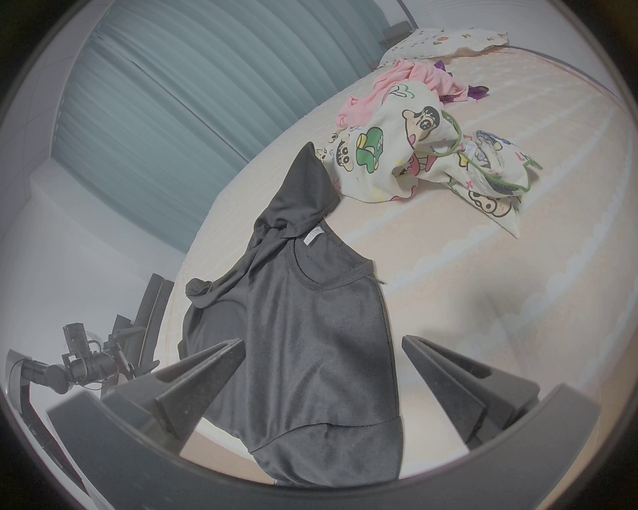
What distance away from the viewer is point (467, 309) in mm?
101

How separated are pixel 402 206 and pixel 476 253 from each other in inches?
3.75

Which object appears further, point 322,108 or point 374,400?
point 322,108

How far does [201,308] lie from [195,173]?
166.1 centimetres

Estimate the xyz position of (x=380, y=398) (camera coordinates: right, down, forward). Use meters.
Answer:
(0.045, 0.104, 0.099)

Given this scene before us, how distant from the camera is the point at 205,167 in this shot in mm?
1353

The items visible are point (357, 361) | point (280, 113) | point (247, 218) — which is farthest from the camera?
point (280, 113)

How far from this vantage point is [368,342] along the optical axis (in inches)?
5.09

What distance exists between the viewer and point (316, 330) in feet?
0.540

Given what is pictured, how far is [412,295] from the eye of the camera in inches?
5.25

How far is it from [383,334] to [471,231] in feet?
0.397

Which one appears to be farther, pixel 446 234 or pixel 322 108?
pixel 322 108

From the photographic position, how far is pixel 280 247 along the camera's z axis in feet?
0.889

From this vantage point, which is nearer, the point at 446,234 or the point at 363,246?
the point at 446,234

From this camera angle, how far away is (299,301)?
19.9 cm

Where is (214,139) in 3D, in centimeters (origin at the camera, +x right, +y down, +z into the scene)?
(-91.1, -101.2, 118.5)

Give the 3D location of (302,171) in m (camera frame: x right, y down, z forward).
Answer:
(-0.023, -0.122, 0.233)

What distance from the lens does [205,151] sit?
1.244 m

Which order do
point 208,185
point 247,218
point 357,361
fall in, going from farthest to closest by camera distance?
1. point 208,185
2. point 247,218
3. point 357,361

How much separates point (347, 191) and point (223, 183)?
174.9 centimetres

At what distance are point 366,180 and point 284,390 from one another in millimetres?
248

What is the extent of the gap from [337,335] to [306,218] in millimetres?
159

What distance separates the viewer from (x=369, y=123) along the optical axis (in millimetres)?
144
